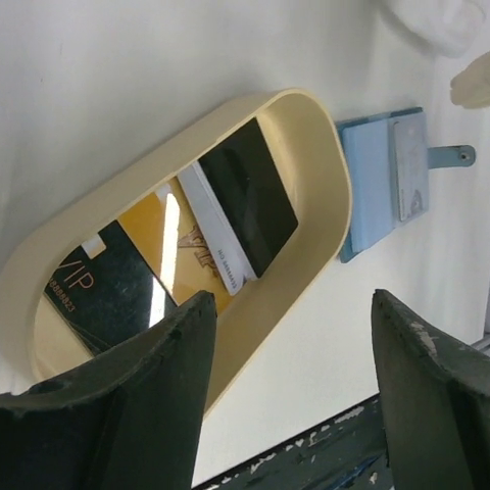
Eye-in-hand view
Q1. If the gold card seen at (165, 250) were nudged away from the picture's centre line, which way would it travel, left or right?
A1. left

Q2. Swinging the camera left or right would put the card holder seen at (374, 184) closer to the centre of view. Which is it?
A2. right

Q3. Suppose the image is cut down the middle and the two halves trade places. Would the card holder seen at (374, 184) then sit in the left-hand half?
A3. yes

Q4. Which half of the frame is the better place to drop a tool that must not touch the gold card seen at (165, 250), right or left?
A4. right

